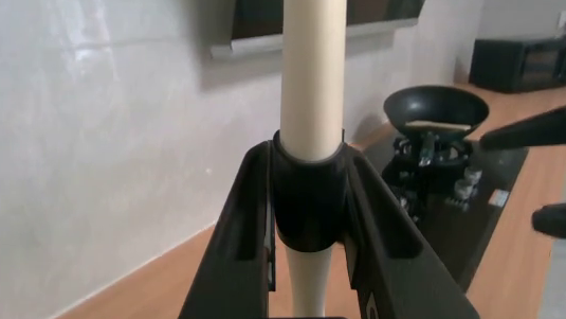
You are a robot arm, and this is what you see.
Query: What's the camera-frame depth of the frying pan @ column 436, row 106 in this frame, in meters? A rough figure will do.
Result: Looks like 1.08 m.
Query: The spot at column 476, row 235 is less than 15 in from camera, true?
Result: no
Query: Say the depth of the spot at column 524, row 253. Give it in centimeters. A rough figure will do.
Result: It's roughly 64 cm from the lens.
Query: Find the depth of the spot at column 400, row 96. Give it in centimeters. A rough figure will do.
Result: The depth is 109 cm.
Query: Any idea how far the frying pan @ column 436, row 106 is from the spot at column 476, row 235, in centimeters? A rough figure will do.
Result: Roughly 51 cm.
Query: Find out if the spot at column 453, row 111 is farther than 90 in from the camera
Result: no
